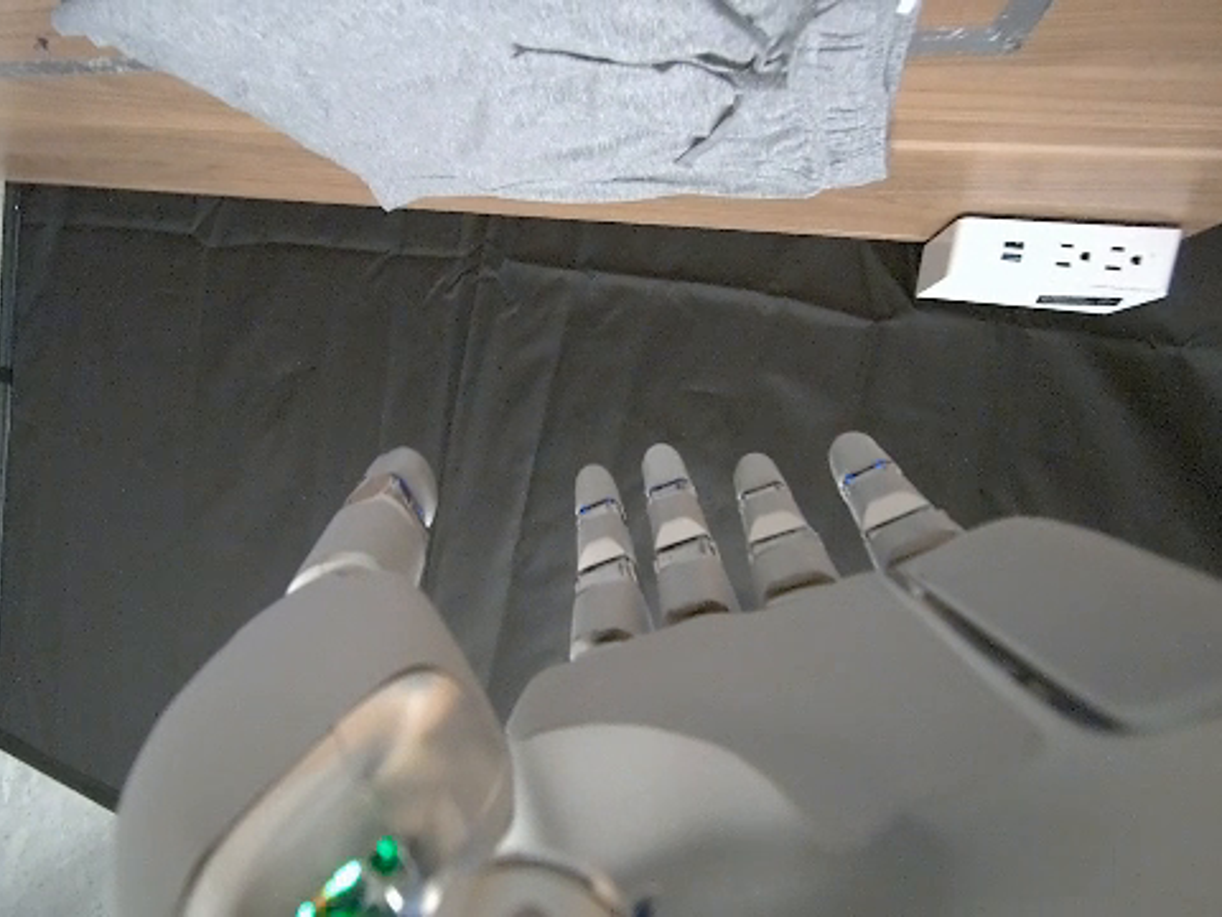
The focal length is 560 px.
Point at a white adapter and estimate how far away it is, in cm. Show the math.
Location: (1093, 268)
Opposite edges: (1046, 307), (1051, 223)
Span in the image = √((1051 − 1046)² + (307 − 223)²) = 84 px
Real span ≈ 6.3 cm
Depth = focal length × real span / span in the image = 560 × 6.3 / 84 = 42.0 cm
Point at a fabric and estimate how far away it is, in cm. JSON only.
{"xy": [543, 100], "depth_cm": 37.3}
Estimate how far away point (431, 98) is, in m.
0.398
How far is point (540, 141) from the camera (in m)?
0.427
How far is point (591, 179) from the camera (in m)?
0.470
